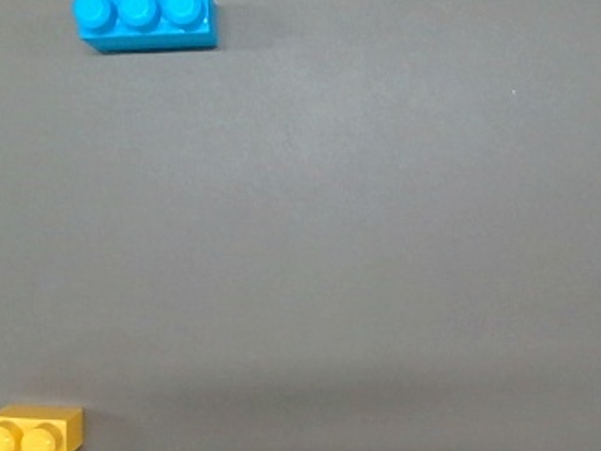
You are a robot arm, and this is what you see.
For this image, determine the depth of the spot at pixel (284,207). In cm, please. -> 56.9cm
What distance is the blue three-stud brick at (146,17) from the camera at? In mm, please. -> 523mm
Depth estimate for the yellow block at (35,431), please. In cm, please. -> 53.1cm
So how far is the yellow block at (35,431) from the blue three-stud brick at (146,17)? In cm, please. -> 31.5cm
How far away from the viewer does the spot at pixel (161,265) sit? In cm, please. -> 57.3cm
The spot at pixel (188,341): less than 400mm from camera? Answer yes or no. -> no
